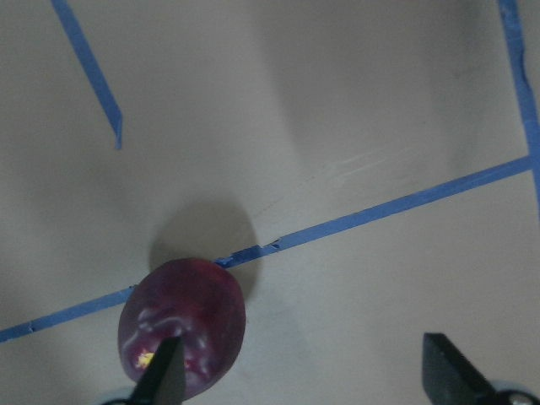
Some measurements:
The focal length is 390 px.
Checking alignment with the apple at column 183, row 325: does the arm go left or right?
Left
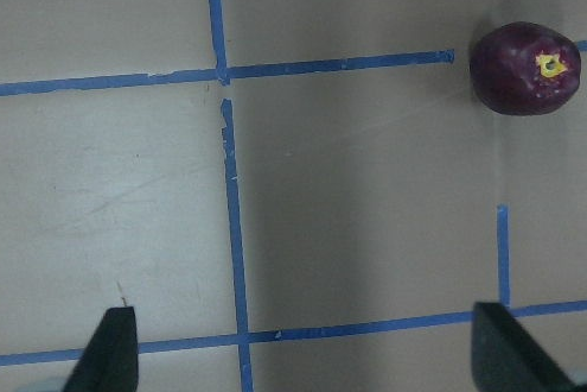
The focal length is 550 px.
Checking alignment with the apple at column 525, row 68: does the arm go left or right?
Right
